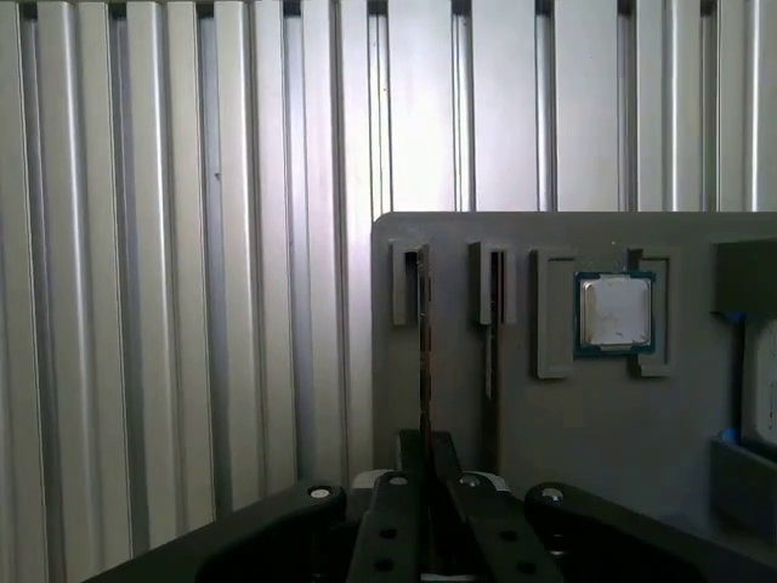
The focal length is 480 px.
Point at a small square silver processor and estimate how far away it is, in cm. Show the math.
Location: (616, 318)
Edges: (615, 275), (615, 350)
Size in pixels = 350 - 275 = 75 px
True size ≈ 3.3 cm
Distance from the camera = focal length × true size / size in pixels = 480 × 3.3 / 75 = 21.1 cm
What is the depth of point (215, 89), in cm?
21.9
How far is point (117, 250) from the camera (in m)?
0.220
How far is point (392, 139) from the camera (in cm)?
22.1
